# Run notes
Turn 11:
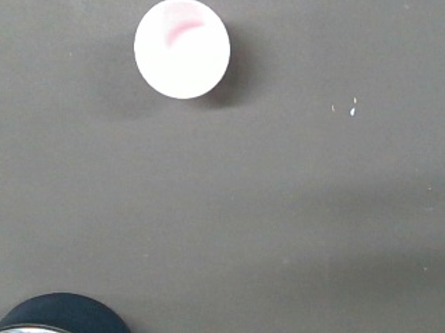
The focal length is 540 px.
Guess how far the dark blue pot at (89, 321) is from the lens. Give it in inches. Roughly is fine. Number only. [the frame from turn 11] 21
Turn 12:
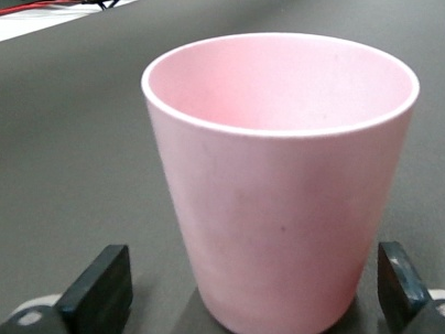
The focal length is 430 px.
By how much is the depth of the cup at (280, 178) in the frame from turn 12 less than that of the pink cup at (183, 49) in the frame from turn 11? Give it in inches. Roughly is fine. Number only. 15
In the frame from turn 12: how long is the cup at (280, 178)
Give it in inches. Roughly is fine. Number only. 4
